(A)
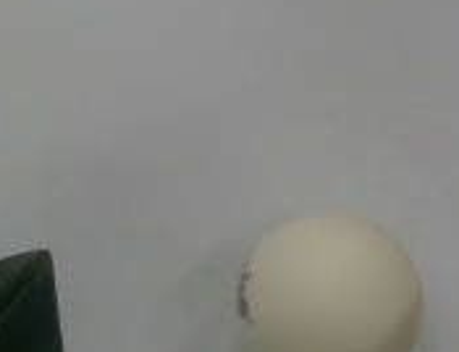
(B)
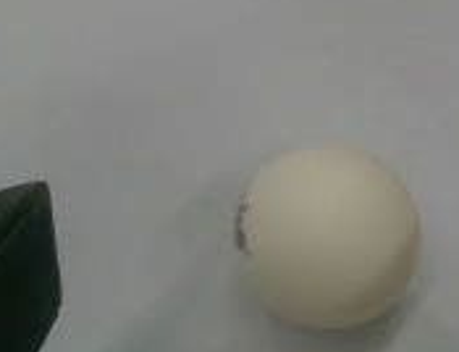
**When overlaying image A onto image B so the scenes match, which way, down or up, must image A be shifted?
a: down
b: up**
b

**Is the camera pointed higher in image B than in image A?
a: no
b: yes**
a

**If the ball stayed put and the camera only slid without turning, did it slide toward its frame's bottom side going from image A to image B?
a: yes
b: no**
a

